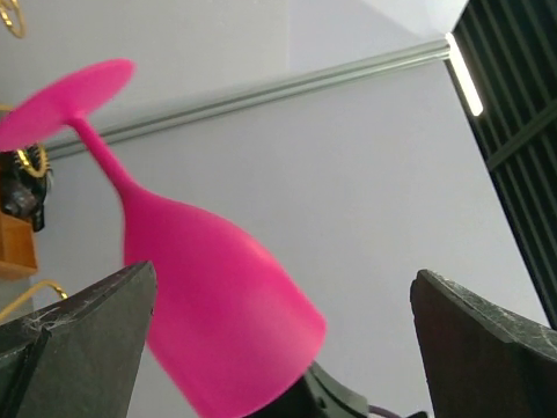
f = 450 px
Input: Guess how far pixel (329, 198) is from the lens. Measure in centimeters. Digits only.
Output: 91.5
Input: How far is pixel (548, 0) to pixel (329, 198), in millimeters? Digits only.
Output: 1933
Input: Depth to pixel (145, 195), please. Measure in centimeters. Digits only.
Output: 22.1
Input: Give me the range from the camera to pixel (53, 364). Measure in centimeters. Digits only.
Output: 8.6
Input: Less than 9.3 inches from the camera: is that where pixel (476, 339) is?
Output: Yes.
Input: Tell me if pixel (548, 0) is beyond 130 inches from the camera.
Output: No.
